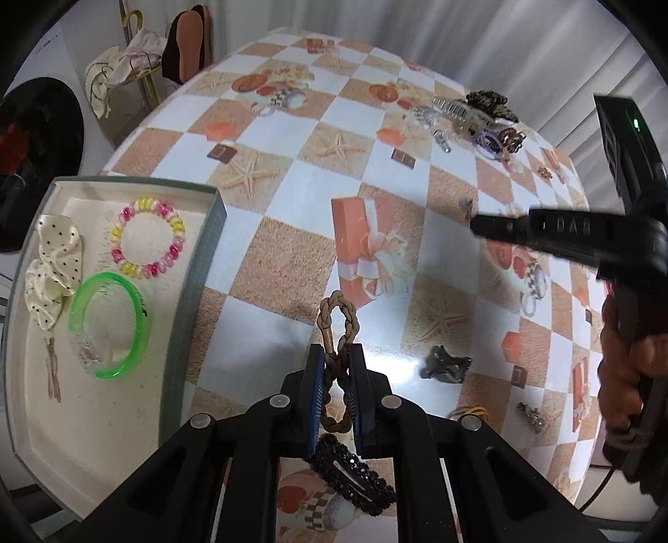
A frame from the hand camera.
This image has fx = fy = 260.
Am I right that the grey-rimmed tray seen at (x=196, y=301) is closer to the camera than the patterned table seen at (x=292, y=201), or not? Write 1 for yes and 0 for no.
1

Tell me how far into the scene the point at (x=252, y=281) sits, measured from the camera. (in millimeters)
173

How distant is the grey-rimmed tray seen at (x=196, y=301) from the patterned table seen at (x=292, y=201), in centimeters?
10.7

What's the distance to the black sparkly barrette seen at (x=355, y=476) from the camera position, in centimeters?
14.2

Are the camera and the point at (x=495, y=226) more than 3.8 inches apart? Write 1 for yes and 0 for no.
1

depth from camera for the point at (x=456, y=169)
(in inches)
9.9

